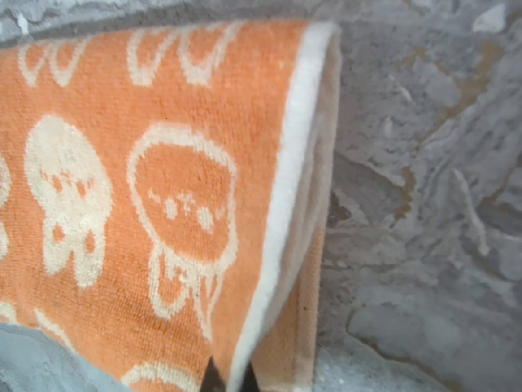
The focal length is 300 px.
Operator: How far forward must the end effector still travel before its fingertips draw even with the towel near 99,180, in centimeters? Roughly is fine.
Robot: 4 centimeters.
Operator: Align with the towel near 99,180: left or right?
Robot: Left.
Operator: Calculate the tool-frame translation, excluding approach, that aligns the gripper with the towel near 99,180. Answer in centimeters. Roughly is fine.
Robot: Left: 5 centimeters / up: 4 centimeters.
